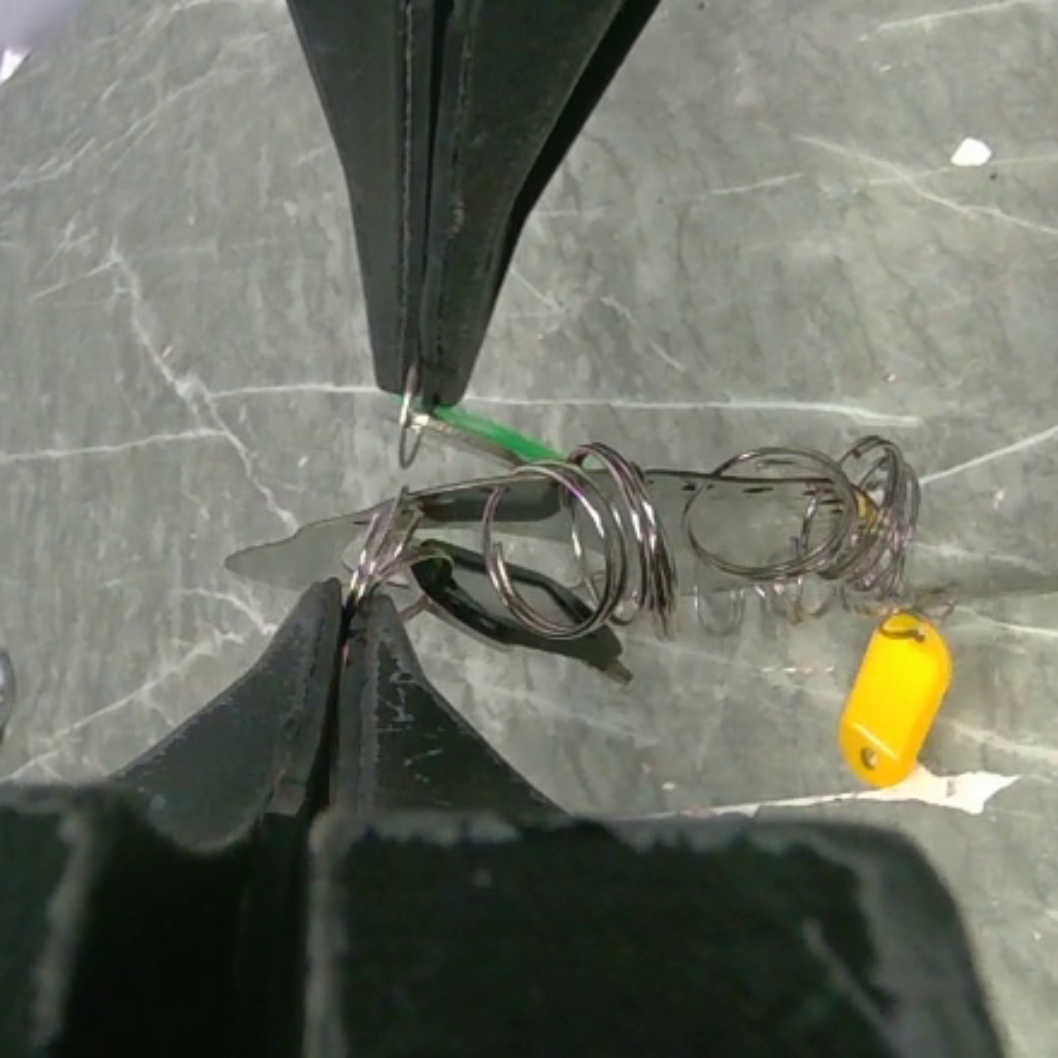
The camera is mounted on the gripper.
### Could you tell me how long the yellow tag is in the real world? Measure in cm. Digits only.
4.3

